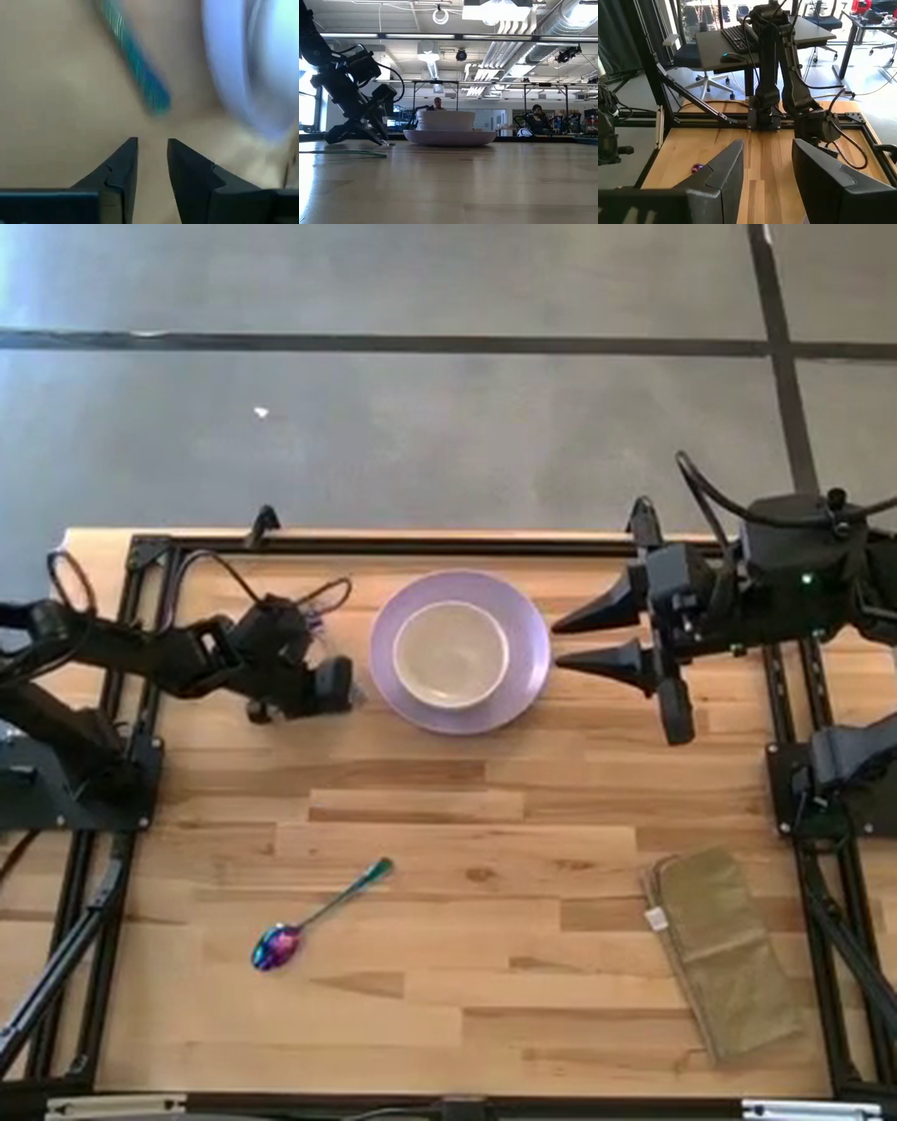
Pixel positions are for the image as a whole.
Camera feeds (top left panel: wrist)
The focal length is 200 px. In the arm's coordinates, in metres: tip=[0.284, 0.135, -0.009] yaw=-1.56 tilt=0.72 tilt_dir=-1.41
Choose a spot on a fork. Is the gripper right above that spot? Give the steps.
Fork: pixel (135, 58)
Going straight down, the gripper lands at: (122, 134)
Error right in the picture ≈ 0.004 m
Error up in the picture ≈ 0.048 m
Picture right, in the arm's axes = (cos(yaw), sin(yaw)) = (cos(-1.56), sin(-1.56)) = (0.011, -1.000)
Picture up, in the arm's axes = (-sin(yaw), cos(yaw)) = (1.000, 0.011)
Move = error right · picture right + error up · picture up = 0.004 · (0.011, -1.000) + 0.048 · (1.000, 0.011) = (0.048, -0.003) m
New position = tip + move = (0.284, 0.135) + (0.048, -0.003) = (0.332, 0.132) m
Length of the move = √(0.048² + (-0.003)²) = 0.048 m
Lined up (within 0.02 m)? 0.048 ≥ 0.02, so no
